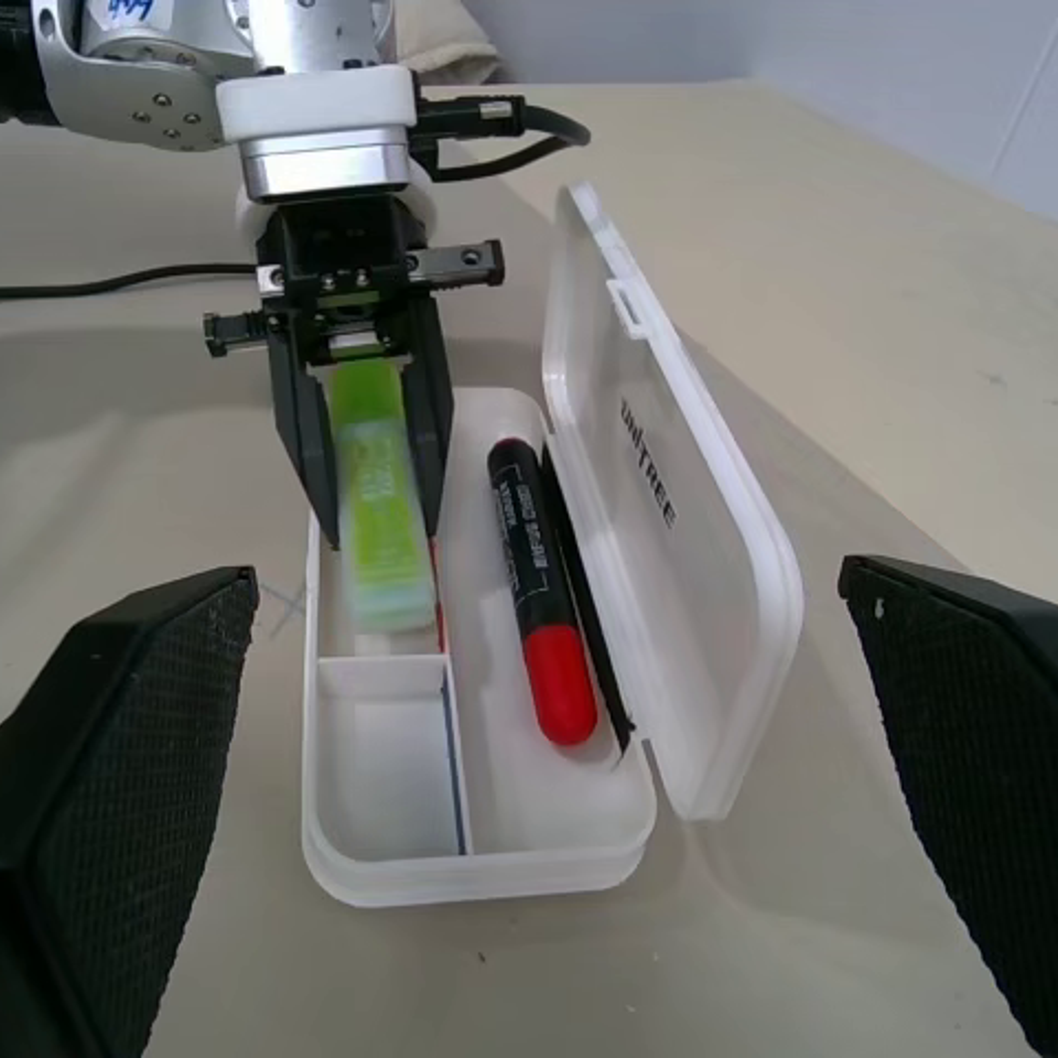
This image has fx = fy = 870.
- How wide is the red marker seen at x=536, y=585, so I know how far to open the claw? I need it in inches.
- It measures about 0.6 inches.
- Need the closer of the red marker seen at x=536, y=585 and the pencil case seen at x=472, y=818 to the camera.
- Looks like the pencil case.
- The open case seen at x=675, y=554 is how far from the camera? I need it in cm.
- The open case seen at x=675, y=554 sits about 20.7 centimetres away.
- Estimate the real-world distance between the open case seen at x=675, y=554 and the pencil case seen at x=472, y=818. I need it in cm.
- 8.3 centimetres or so.
